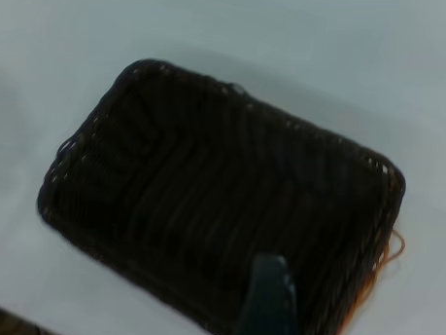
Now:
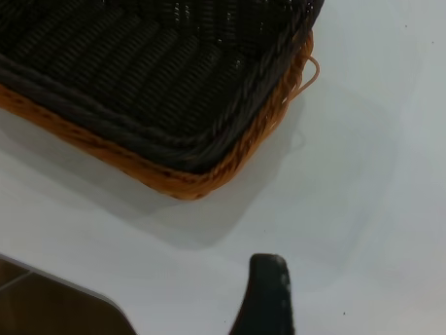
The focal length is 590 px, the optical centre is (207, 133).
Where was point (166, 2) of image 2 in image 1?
[263, 153]
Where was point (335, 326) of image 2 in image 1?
out of view
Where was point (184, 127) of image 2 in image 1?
[287, 272]
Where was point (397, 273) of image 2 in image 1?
out of view
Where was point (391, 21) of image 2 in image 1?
out of view
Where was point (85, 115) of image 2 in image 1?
[202, 320]
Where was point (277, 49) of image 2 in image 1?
[361, 255]
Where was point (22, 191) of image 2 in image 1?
[158, 330]
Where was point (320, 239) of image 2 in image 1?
out of view
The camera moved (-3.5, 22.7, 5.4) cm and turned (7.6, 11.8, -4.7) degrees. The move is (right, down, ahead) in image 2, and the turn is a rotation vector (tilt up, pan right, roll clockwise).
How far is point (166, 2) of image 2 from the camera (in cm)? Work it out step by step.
Match in image 1: (263, 153)
Lens distortion: small
Without the rotation = (263, 153) rotated by (-7.6, -11.8, 4.7) degrees = (136, 232)
Shift in y = 232 − 2 = 230 px
Pixels from centre = 232 − 133 = 99 px
Depth = (focal length × move down − pixels from centre × move ahead) / shift = (590 × 22.7 − 99 × 5.4) / 230 = (13393 − 534.6) / 230 = 12858.4 / 230 = 55.9 cm
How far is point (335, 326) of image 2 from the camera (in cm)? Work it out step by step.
Match in image 1: out of view, so can't triangulate
Depth ≈ 45.9 cm
